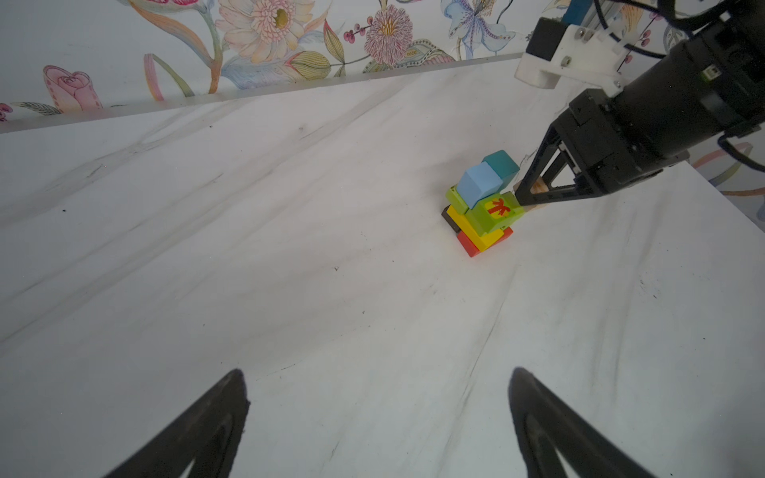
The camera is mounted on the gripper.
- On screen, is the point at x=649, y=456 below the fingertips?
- Yes.
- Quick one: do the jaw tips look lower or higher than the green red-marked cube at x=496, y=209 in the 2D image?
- The jaw tips are lower in the 2D image.
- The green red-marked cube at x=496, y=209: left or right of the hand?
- It's right for the green red-marked cube at x=496, y=209.
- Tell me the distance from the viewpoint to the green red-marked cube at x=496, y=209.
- The depth is 27.3 cm.
